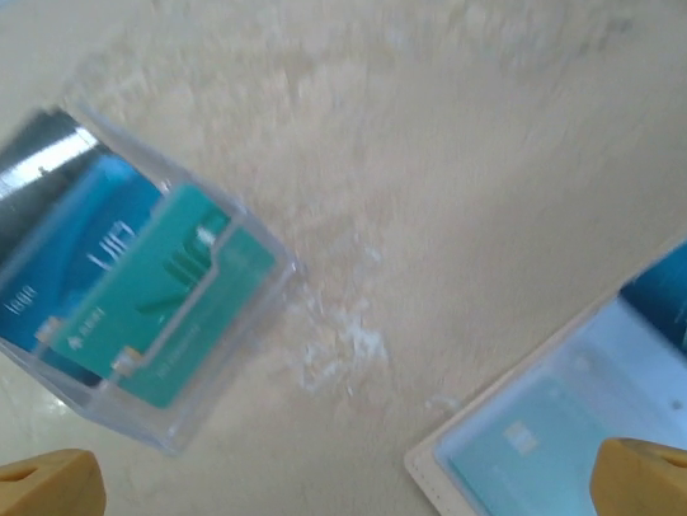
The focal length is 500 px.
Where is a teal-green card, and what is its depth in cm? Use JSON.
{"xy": [132, 328], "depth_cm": 20.6}
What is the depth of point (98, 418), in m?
0.193
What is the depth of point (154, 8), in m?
0.350
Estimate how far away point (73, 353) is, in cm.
19.5
